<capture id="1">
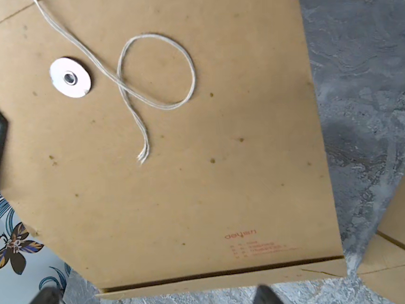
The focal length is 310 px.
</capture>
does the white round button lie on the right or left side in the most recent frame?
Left
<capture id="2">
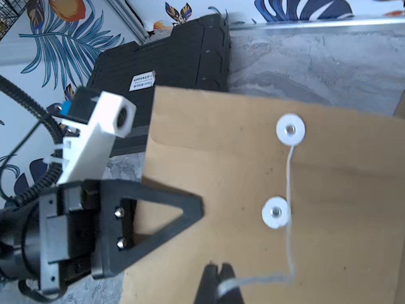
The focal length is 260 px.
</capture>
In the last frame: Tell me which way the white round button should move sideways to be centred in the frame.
Left
